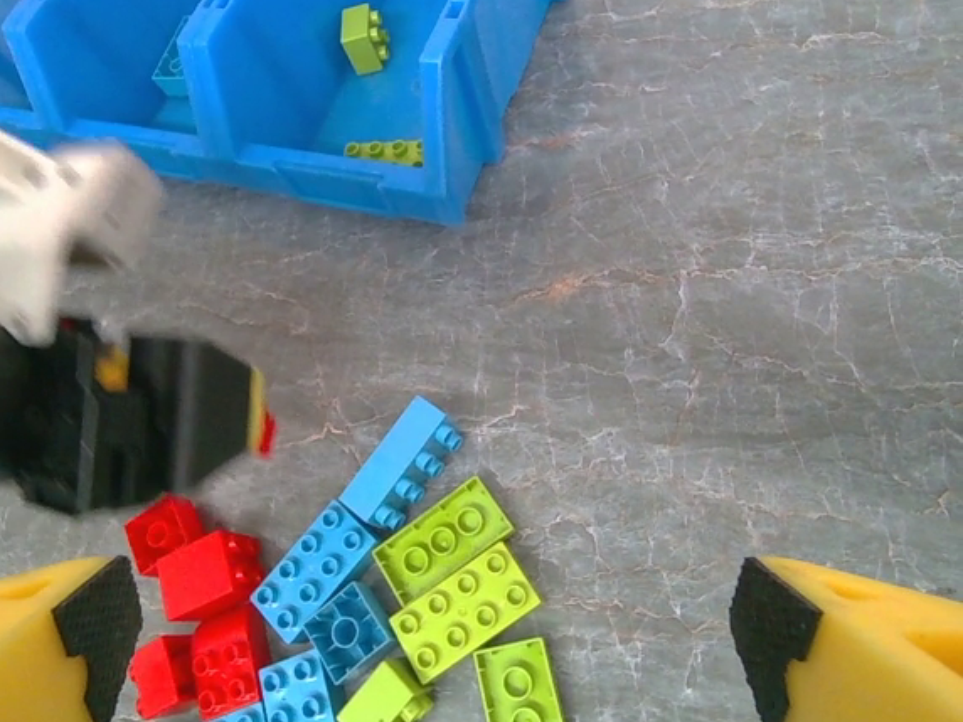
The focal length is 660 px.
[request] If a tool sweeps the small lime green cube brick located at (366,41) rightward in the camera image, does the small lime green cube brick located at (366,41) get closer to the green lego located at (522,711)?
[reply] Yes
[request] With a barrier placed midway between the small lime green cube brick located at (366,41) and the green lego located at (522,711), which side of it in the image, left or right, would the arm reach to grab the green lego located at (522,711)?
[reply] Right
